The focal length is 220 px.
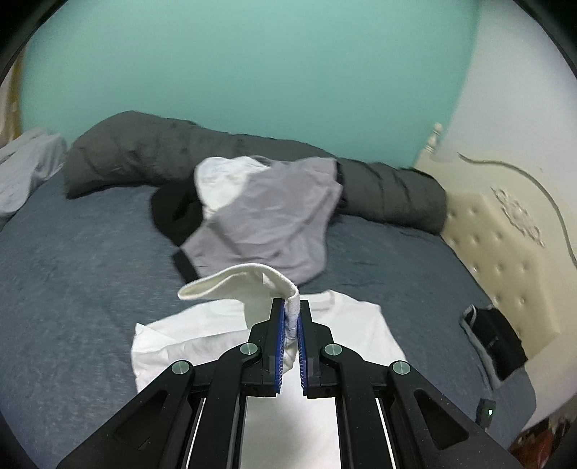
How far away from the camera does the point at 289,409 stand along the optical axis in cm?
30.3

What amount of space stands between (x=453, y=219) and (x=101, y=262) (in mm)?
1419

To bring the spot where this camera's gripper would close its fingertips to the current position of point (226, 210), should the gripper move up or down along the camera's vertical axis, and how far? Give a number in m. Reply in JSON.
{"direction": "up", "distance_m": 0.113}

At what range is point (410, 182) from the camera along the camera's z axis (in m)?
0.908

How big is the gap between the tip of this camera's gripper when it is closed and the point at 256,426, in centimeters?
29.3

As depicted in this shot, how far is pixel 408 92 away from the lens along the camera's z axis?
836 millimetres

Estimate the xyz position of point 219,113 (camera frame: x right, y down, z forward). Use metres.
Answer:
(-0.309, -0.595, 0.835)

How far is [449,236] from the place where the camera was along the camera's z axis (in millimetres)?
934

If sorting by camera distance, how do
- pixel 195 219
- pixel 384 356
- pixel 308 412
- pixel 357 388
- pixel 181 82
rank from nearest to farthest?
1. pixel 357 388
2. pixel 308 412
3. pixel 384 356
4. pixel 195 219
5. pixel 181 82

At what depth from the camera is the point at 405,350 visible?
45.6 centimetres

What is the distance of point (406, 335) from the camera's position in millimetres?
493

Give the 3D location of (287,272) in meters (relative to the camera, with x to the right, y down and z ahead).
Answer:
(-0.001, 0.063, 0.515)

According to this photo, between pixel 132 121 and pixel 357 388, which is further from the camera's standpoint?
pixel 132 121

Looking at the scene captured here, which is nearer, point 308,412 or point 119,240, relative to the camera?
point 308,412

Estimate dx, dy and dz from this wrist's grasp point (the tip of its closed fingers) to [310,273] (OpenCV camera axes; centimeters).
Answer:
(5.8, 3.4, 41.8)

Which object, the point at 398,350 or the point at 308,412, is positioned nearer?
the point at 308,412

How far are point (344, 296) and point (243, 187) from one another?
38.0 cm

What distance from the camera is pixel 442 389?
369mm

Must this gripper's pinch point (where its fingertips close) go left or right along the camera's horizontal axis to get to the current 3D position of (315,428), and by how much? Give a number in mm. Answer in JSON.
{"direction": "right", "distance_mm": 48}

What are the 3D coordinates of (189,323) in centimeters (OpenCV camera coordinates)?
(-18.3, 14.5, 36.6)

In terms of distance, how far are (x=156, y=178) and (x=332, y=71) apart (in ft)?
2.876

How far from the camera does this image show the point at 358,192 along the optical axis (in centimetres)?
85.5

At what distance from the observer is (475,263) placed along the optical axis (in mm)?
761

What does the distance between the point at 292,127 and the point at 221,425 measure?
1.073 metres

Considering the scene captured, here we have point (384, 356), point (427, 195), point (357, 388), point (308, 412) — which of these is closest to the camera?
point (357, 388)

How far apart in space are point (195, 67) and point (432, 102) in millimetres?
1248

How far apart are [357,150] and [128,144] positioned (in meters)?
1.040
